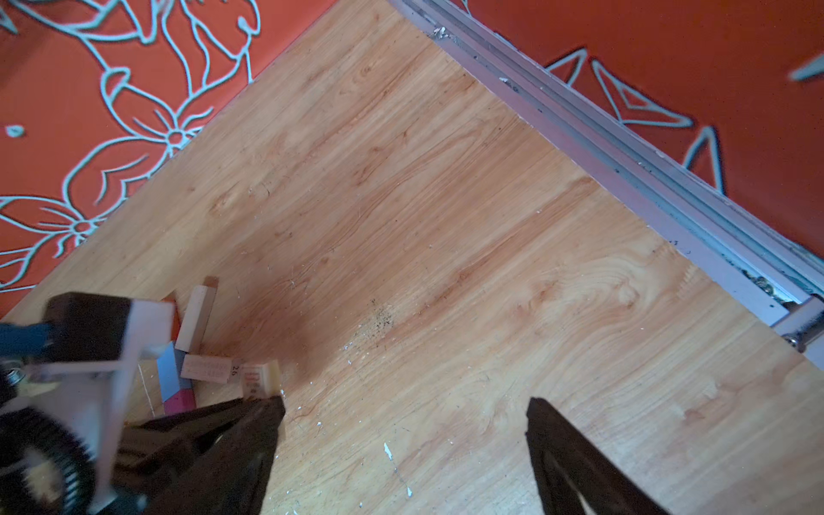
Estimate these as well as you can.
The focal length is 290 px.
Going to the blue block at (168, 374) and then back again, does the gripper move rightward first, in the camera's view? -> no
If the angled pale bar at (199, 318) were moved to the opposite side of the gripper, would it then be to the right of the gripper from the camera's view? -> yes
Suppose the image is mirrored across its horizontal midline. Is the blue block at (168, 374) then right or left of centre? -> left
